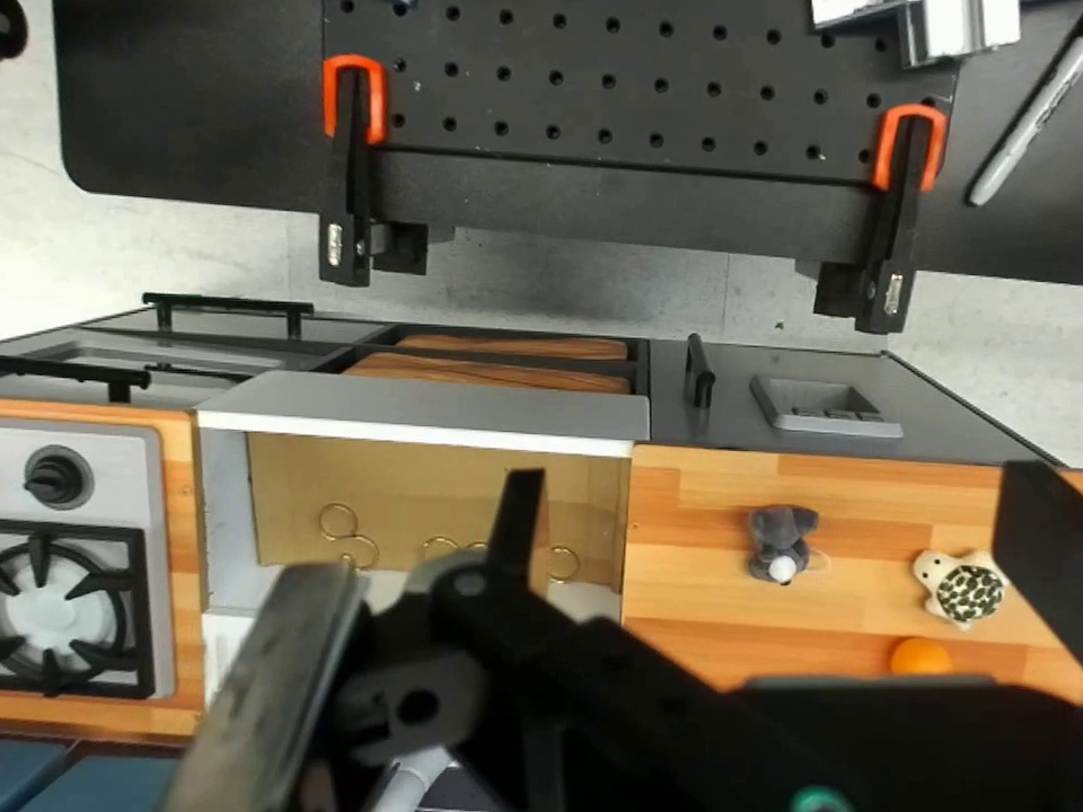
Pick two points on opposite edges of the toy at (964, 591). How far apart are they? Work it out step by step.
Physical span ≈ 5.8 cm
Opposite edges: (938, 551), (982, 617)
Span in pixels = sqrt((982 - 938)^2 + (617 - 551)^2) = 79 px
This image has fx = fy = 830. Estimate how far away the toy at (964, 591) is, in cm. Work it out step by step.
Depth = focal length * physical span / span in pixels = 830 * 5.8 / 79 = 60.9 cm
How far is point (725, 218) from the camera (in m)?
0.448
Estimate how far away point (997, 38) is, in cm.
38.5
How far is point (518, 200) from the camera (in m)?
0.452
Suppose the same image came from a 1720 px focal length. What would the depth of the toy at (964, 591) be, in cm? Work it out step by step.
Depth = focal length * physical span / span in pixels = 1720 * 5.8 / 79 = 126.3 cm
